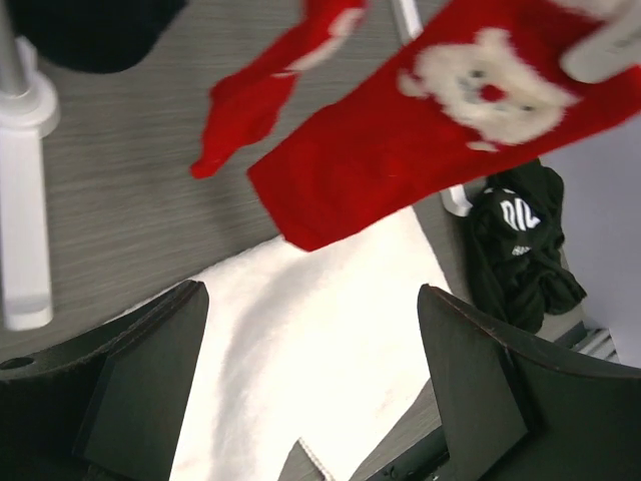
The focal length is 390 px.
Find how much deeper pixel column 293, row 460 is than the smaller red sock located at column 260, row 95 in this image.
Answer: roughly 22.1 cm
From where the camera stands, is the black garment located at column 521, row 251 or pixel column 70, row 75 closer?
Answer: pixel column 70, row 75
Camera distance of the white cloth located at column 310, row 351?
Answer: roughly 40.1 cm
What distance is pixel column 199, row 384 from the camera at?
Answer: roughly 35.6 cm
